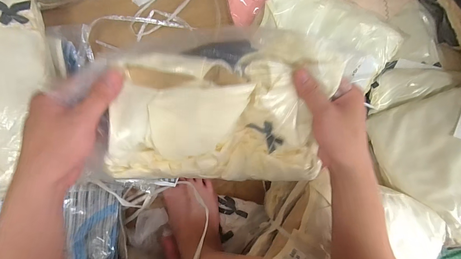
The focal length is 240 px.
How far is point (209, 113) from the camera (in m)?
0.262
